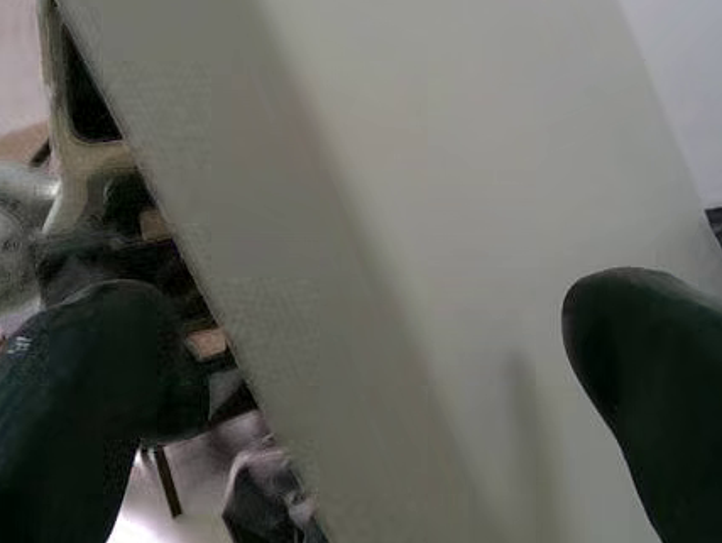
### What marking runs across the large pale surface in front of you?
A soft, dark diagonal shadow

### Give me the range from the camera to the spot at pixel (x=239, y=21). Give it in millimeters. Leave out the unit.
98

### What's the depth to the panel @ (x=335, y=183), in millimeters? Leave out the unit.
105

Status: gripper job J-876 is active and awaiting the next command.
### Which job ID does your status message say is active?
J-876

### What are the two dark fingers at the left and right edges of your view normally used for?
They are normally used for gripping and holding objects.

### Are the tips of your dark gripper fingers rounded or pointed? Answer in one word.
Rounded

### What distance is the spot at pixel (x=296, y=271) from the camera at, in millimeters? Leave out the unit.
103

